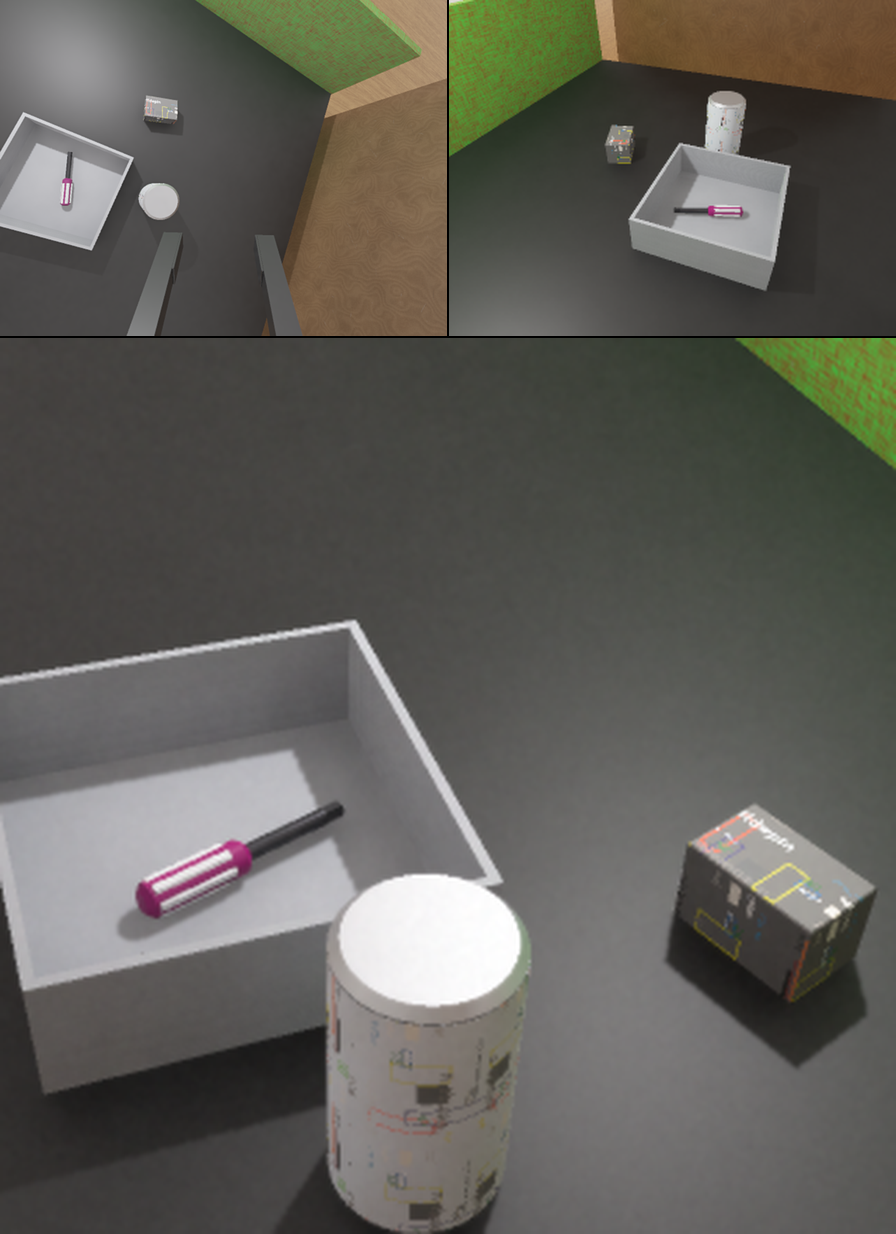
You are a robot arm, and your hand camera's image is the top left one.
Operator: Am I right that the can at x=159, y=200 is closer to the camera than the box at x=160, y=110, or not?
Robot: Yep.
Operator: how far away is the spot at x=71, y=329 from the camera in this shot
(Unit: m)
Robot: Roughly 0.473 m.
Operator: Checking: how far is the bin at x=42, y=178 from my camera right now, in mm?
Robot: Roughly 467 mm.
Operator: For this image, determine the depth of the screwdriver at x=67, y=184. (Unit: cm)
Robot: Roughly 46.7 cm.
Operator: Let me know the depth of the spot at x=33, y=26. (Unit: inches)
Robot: Roughly 18.8 in.
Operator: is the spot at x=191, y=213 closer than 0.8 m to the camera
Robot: Yep.
